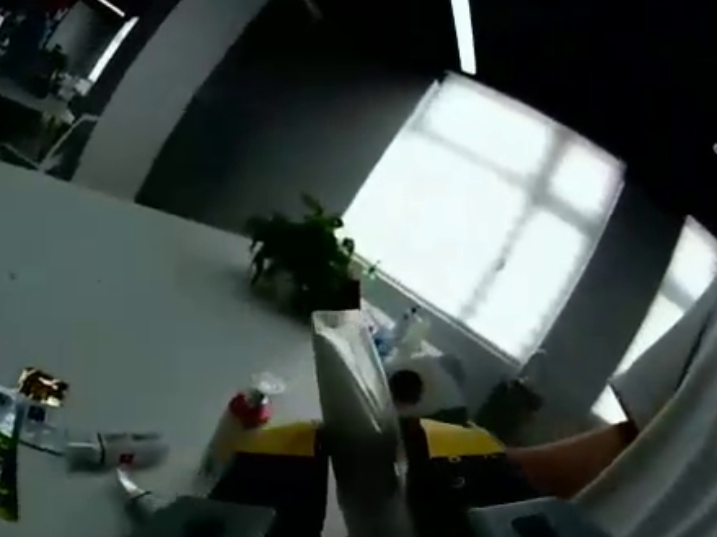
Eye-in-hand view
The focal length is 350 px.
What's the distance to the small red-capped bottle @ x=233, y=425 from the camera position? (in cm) 31.4 cm
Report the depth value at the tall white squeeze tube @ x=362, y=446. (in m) 0.101 m
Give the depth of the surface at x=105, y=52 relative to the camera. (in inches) 140.2 in
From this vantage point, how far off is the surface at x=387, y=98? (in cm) 265.7 cm
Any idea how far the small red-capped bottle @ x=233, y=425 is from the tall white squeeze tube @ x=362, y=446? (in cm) 27.0 cm
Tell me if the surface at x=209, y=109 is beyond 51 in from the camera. Yes
